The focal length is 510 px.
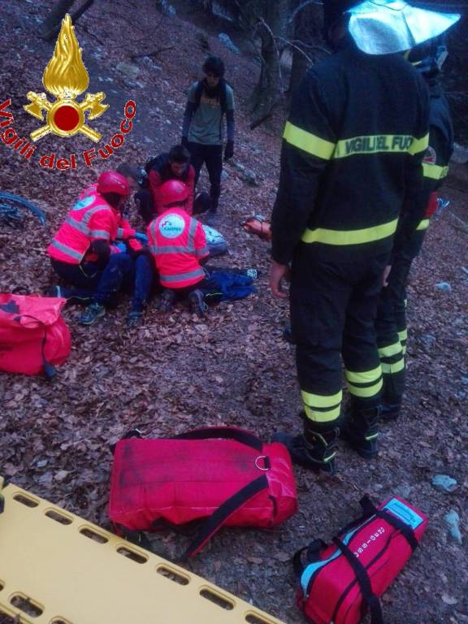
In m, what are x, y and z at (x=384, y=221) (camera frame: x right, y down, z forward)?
(0.77, -0.46, 2.62)

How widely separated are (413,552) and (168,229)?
318 cm

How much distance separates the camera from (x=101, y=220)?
454 centimetres

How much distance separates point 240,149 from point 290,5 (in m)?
5.11

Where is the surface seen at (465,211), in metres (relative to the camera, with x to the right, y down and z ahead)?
(6.07, -2.63, 13.47)

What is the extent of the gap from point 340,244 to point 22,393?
2.39 meters

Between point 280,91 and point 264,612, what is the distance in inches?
456

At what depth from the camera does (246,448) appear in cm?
277

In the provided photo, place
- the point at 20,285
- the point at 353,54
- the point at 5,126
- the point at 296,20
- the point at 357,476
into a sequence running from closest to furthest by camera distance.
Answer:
the point at 353,54 → the point at 357,476 → the point at 20,285 → the point at 5,126 → the point at 296,20

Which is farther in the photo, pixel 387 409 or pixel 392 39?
pixel 387 409

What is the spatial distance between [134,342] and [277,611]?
2.49 meters

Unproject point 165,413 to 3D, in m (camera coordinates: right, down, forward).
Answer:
(-0.48, 0.70, 3.57)

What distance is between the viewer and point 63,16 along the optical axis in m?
8.84

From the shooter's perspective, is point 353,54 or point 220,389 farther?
point 220,389

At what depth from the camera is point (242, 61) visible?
17344mm

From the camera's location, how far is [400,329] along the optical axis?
147 inches

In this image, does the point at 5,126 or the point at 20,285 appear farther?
the point at 5,126

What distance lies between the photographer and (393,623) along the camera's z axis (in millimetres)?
2443

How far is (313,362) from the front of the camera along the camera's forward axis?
2775mm

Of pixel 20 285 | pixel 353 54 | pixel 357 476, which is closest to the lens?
pixel 353 54

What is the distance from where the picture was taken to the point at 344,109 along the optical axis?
2.28 m

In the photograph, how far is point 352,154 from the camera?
2354 millimetres

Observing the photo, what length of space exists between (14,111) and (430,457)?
21.8ft
